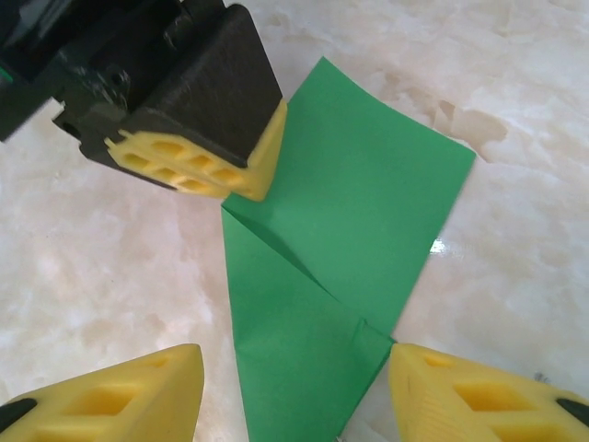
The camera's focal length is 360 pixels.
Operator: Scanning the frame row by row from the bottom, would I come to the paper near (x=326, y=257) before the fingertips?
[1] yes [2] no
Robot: 2
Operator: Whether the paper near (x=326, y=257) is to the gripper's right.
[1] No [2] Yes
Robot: 2
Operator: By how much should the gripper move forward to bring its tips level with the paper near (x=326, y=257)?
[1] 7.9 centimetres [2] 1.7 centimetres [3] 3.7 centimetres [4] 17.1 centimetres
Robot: 1
